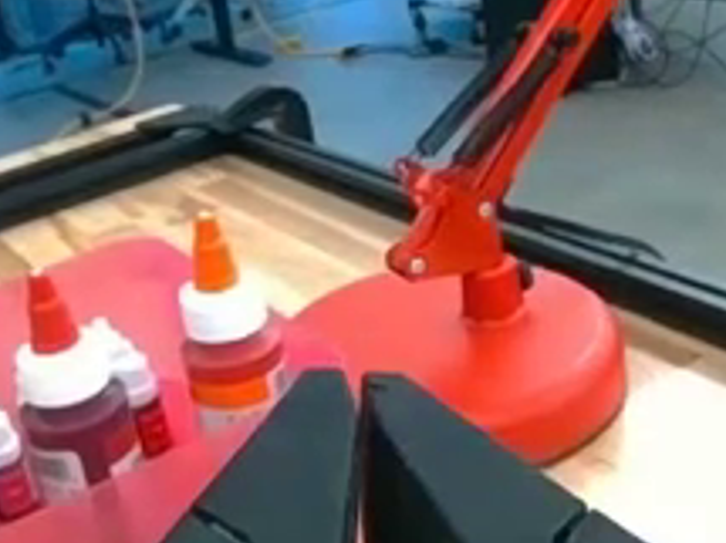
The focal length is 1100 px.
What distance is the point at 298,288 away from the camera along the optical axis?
1.971ft

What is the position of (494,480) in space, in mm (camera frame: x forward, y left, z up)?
(82, -9, -15)

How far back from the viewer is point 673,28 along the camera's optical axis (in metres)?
3.718

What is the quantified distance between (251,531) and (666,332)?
1.493 feet

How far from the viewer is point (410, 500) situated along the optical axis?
8.4 centimetres

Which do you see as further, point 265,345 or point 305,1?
point 305,1

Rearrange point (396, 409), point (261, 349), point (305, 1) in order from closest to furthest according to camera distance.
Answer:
point (396, 409) → point (261, 349) → point (305, 1)

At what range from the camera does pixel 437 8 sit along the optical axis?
4245 millimetres

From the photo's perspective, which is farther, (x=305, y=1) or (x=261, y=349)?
(x=305, y=1)

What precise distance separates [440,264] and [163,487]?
0.529ft

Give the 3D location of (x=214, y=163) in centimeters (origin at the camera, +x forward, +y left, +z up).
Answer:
(83.9, 11.6, 8.3)

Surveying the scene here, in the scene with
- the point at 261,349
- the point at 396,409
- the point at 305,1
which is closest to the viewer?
the point at 396,409

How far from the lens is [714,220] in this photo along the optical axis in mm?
2480

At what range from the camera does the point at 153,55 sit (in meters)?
4.403

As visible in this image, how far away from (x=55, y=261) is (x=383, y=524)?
63.1cm

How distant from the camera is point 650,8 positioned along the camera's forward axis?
150.34 inches

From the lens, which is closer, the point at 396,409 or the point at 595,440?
the point at 396,409

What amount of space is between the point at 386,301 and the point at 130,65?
3.961 metres

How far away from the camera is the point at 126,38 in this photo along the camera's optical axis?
4.259 m

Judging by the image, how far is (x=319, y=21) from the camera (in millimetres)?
4546

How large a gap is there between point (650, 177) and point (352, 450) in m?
2.788

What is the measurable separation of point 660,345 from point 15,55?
4.093m

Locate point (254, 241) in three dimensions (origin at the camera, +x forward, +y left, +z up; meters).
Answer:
(0.674, 0.068, 0.019)
